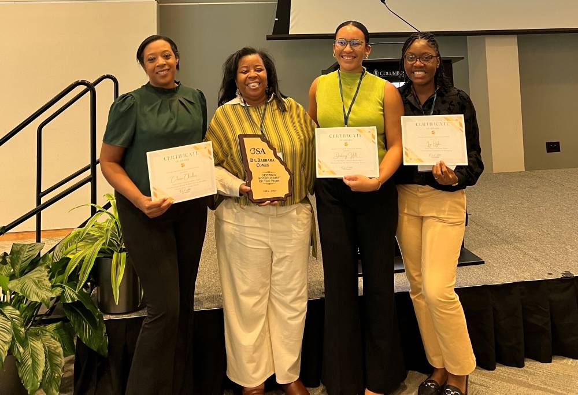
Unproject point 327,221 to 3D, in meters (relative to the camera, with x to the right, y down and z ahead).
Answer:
(0.14, 0.09, 1.66)

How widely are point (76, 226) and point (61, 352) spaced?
3116 millimetres

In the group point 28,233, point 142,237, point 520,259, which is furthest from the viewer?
point 28,233

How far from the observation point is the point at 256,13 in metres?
5.23

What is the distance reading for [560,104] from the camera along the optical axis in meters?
5.70

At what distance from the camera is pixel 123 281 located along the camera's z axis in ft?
6.39

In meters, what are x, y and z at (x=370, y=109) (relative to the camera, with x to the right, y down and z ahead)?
(0.29, -0.32, 1.61)

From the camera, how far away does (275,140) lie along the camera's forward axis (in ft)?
5.30

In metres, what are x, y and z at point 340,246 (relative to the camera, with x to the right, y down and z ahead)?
(0.19, 0.18, 1.65)

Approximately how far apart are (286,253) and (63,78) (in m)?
3.79

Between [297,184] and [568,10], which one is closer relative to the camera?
[297,184]

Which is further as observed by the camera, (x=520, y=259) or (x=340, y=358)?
(x=520, y=259)

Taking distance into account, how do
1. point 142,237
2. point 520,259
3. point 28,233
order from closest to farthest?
point 142,237 → point 520,259 → point 28,233

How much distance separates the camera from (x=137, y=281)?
1.99 m

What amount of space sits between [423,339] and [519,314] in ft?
1.91

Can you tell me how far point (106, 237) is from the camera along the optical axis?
1935 mm

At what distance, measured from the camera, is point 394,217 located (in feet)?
5.41

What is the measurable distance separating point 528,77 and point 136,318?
5.55 m

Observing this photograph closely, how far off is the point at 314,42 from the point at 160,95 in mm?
4076

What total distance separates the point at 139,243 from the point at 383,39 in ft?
14.6

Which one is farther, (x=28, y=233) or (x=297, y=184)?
(x=28, y=233)

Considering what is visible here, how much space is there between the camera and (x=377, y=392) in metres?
1.77

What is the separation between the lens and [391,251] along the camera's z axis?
5.46 feet
